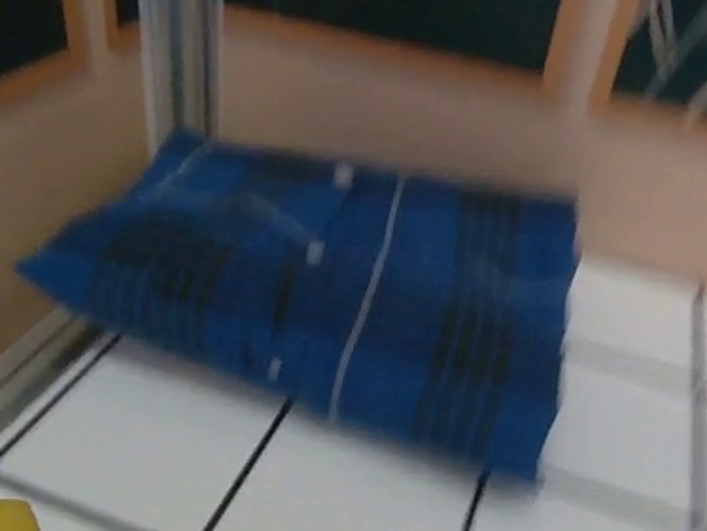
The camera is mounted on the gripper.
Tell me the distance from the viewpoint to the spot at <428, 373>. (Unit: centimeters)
~32.8 centimeters
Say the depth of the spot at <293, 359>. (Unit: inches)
~13.2 inches
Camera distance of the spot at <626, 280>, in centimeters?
~48.1 centimeters
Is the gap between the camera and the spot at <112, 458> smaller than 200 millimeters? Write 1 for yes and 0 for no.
0
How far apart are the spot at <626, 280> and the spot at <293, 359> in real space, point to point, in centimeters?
~25.4 centimeters
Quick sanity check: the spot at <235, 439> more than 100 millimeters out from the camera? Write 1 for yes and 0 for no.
1
